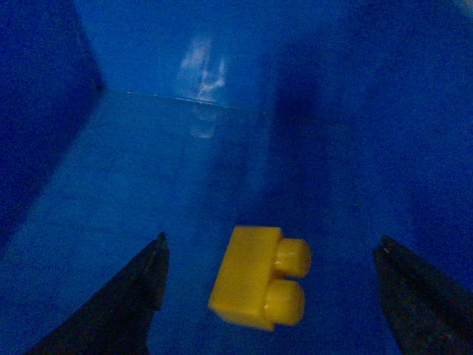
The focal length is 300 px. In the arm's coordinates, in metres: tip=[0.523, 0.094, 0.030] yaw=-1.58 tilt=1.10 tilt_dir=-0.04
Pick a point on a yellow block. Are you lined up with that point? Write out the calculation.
Yellow block: pixel (259, 277)
Going straight down, the gripper lands at: (249, 305)
Gap right in the picture ≈ 0.007 m
Gap up in the picture ≈ 0.016 m
Picture right, in the arm's axes = (cos(yaw), sin(yaw)) = (cos(-1.58), sin(-1.58)) = (-0.009, -1.000)
Picture up, in the arm's axes = (-sin(yaw), cos(yaw)) = (1.000, -0.009)
Move = gap right × picture right + gap up × picture up = 0.007 × (-0.009, -1.000) + 0.016 × (1.000, -0.009) = (0.016, -0.007) m
Target = tip + move = (0.523, 0.094) + (0.016, -0.007) = (0.539, 0.087) m
Distance to move = √(0.016² + (-0.007)²) = 0.017 m
Lined up (within 0.02 m)? 0.017 < 0.02, so yes
